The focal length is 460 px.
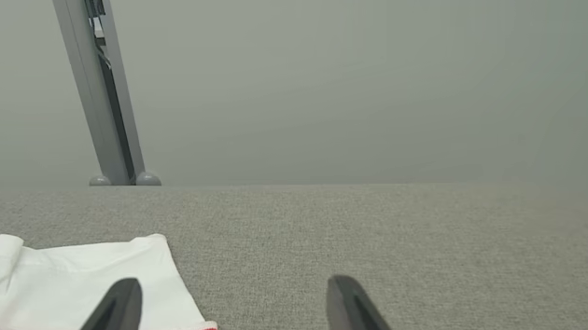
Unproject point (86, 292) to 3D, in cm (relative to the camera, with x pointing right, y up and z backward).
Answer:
(-11.5, -6.9, -23.6)

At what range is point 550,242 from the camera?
31.8 centimetres

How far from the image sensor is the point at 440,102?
0.622 meters

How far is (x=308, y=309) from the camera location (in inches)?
9.51

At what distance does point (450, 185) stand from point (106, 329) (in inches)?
14.50

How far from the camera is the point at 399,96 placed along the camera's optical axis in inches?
24.48

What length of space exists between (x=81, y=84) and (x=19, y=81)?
3.54 inches

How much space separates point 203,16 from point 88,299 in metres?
0.442

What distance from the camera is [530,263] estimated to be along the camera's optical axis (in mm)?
293

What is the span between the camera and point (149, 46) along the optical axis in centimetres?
61.3

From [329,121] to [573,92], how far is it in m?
0.283

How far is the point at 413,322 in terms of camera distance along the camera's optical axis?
23.7 cm

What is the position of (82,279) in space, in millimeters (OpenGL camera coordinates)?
(-121, -64, -246)

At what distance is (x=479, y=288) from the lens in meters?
0.267

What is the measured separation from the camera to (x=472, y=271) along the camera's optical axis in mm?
282

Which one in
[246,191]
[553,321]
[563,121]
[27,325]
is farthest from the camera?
[563,121]

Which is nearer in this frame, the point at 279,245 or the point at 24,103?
the point at 279,245

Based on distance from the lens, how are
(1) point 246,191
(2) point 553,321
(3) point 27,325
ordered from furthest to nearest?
(1) point 246,191, (2) point 553,321, (3) point 27,325

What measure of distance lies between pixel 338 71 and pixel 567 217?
332mm

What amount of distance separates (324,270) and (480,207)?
151mm

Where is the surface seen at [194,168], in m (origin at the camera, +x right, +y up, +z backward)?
(-0.148, -0.004, -0.683)

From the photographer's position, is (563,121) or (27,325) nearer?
(27,325)
